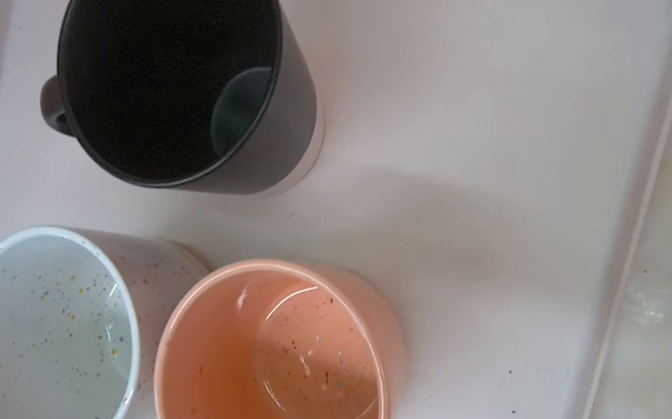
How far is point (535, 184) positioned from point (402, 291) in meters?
0.079

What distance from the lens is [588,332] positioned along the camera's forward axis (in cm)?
22.8

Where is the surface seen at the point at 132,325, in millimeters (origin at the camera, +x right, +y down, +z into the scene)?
(-78, 42, 178)

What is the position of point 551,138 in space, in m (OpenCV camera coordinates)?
(0.102, -0.030, 0.243)

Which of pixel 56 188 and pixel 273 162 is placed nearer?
pixel 273 162

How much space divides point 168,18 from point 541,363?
0.739ft

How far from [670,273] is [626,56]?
9.5 centimetres

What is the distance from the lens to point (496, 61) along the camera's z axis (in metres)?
0.252

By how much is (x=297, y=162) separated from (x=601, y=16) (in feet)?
0.502

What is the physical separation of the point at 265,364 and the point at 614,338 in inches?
6.70

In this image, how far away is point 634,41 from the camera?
0.786 ft

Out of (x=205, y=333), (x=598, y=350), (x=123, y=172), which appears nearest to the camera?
(x=123, y=172)

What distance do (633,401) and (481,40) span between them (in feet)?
0.577

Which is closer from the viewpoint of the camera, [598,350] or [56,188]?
[598,350]

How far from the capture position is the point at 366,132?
0.864 ft

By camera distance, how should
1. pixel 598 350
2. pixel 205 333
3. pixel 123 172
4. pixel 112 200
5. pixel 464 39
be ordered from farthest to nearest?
1. pixel 112 200
2. pixel 464 39
3. pixel 598 350
4. pixel 205 333
5. pixel 123 172

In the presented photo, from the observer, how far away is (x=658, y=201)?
23.2 centimetres

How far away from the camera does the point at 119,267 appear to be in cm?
18.5

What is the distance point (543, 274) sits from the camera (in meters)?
0.236

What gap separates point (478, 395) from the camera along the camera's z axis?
0.236 metres

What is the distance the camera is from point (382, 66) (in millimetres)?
265

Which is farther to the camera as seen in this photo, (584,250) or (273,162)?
(584,250)

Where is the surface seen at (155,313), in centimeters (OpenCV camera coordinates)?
(-7.3, 4.0, 19.1)
